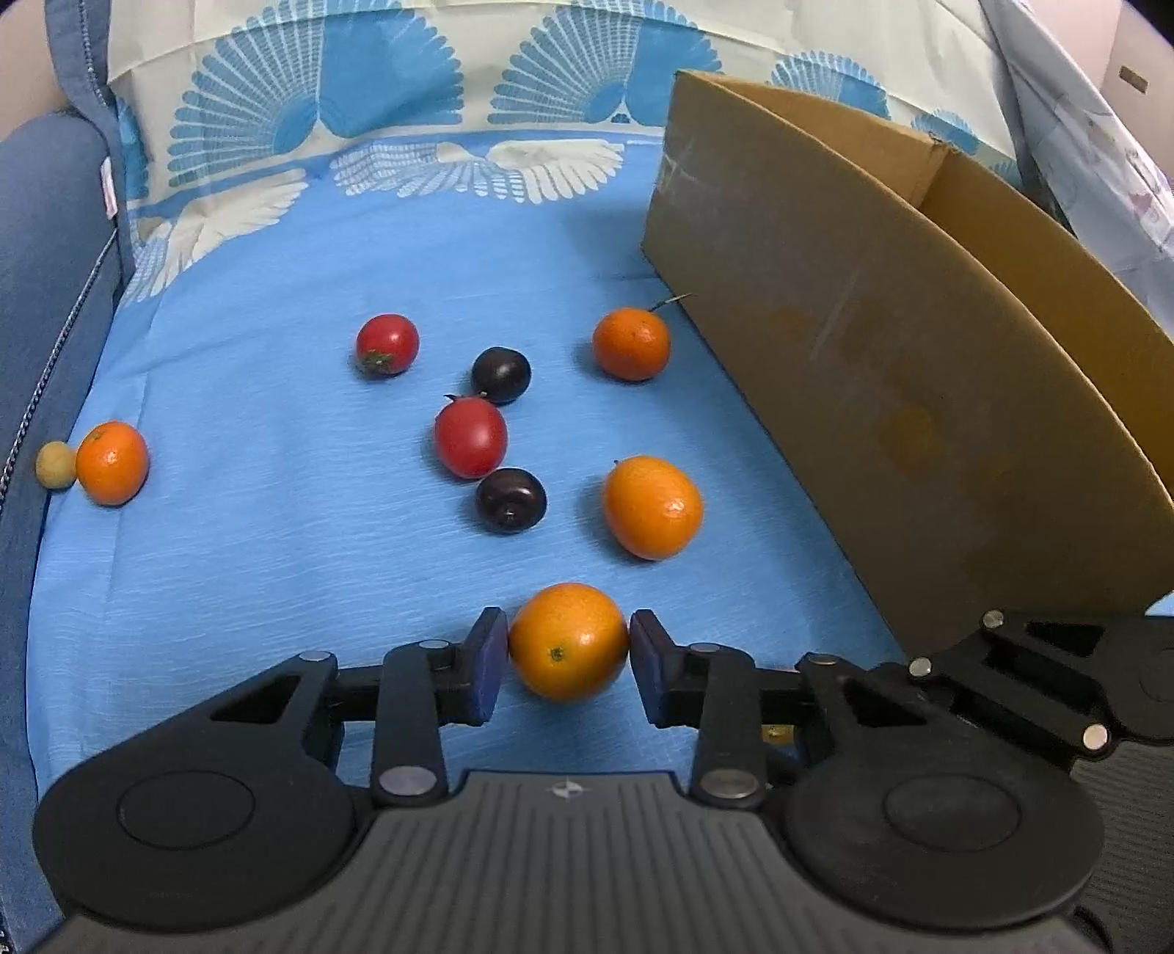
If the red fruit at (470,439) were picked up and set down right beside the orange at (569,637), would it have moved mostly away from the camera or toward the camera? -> toward the camera
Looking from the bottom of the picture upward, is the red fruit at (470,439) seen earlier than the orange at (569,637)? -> no
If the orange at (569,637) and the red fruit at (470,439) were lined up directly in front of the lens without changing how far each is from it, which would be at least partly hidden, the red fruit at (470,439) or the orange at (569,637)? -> the red fruit
